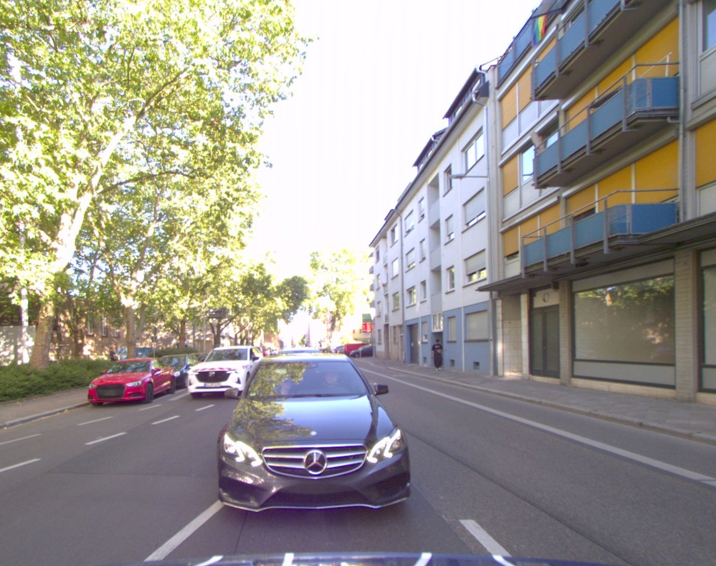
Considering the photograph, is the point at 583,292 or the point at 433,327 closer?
the point at 583,292

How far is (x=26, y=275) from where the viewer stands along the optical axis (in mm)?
11169

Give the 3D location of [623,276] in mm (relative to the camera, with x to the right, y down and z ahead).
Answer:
(6895, -25, 12382)

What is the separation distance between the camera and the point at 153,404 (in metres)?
11.7

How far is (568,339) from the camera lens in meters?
14.1

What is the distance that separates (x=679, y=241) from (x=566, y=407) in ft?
13.7

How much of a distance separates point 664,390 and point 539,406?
2.62 m

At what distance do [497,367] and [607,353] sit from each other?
4899mm

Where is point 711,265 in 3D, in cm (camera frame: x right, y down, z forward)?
(724, -21, 1008)

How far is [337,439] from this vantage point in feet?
11.8

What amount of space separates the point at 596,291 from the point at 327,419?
38.1 ft

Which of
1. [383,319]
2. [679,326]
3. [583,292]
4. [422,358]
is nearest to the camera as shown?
[679,326]

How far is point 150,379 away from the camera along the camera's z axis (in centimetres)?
1159

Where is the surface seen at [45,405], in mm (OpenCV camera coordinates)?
(-9824, 3739, 10889)

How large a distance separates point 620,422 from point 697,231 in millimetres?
3885

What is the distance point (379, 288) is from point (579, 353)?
29.8m

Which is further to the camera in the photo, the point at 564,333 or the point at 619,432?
the point at 564,333

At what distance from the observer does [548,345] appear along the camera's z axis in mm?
15207

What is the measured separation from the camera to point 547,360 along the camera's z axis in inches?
596

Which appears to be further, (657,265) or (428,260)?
(428,260)

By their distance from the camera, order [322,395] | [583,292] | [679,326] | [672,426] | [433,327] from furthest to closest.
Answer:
1. [433,327]
2. [583,292]
3. [679,326]
4. [672,426]
5. [322,395]

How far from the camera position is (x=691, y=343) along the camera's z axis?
1015 centimetres

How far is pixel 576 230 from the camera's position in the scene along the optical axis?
1186 centimetres
